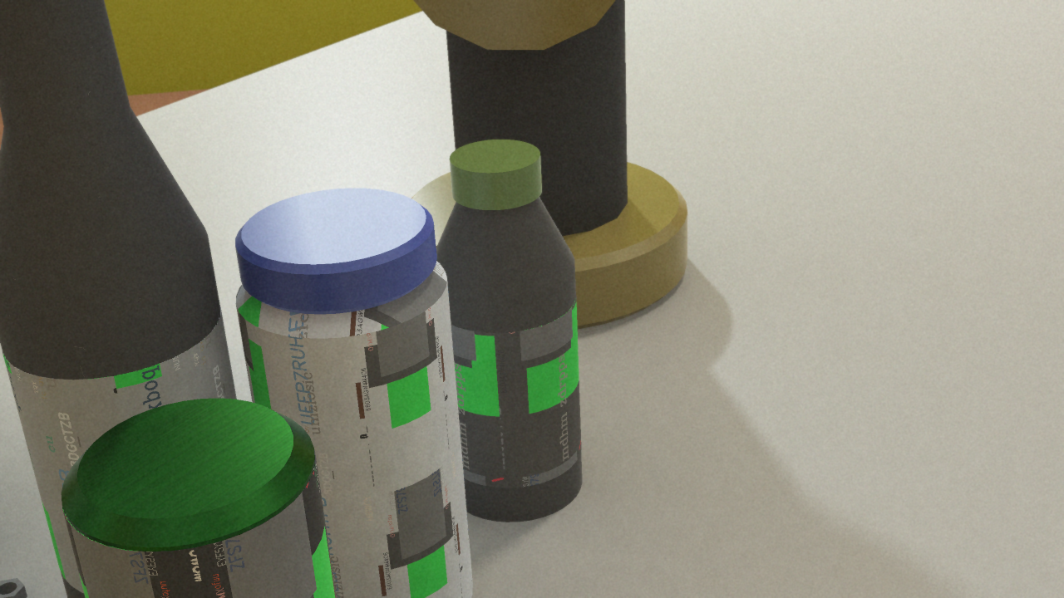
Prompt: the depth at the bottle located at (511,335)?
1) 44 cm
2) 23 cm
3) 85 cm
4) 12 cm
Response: 1

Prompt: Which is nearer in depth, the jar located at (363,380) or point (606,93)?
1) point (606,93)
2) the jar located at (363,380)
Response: 2

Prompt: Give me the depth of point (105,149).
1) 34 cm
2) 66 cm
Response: 1

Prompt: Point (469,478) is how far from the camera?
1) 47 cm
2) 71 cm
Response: 1

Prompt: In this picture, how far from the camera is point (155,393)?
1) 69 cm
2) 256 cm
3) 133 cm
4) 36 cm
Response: 4

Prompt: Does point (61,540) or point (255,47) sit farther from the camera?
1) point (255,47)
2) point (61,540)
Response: 1

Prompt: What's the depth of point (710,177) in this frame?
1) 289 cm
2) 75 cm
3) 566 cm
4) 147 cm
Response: 2

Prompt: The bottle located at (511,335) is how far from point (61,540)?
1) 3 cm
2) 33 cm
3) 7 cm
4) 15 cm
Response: 4

